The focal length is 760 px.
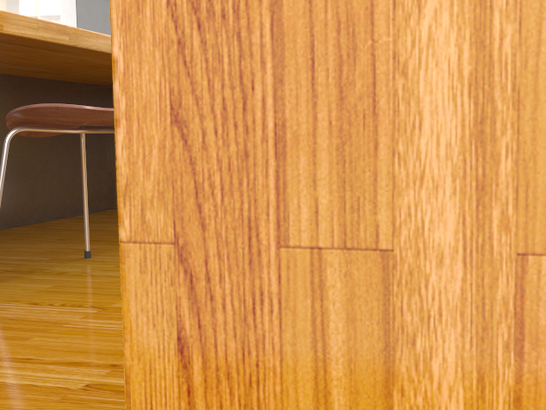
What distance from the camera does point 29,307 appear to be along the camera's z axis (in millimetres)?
1547

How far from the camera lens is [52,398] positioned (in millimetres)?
1003

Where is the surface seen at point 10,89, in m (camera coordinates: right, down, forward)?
(-0.95, -0.42, 2.87)

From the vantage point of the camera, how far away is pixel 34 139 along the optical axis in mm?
3004

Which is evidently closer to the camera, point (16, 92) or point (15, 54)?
point (15, 54)

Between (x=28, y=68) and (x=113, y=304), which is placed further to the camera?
(x=28, y=68)

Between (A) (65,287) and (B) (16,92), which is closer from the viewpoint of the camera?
(A) (65,287)

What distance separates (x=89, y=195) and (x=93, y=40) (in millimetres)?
1412

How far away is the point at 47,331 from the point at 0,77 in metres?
1.72

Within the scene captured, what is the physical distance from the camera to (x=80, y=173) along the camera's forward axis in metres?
3.30

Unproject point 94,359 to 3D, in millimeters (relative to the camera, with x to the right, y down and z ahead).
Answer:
(-268, 233, 1172)

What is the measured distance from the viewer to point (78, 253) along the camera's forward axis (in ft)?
7.33

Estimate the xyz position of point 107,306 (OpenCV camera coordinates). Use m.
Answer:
(-0.33, 0.20, 1.54)

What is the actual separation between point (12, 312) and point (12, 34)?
2.08ft

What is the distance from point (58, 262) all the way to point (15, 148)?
3.16ft

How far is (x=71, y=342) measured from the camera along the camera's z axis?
127 cm

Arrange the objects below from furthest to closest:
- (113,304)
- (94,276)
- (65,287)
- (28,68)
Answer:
1. (28,68)
2. (94,276)
3. (65,287)
4. (113,304)

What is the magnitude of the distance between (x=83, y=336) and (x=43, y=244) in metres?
1.21

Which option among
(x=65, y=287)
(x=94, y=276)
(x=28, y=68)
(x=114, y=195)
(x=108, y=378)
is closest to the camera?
(x=108, y=378)

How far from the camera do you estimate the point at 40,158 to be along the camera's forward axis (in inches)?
120

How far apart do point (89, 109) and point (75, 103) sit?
1.66m

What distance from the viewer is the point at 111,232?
2695mm

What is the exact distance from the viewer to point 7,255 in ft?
7.32
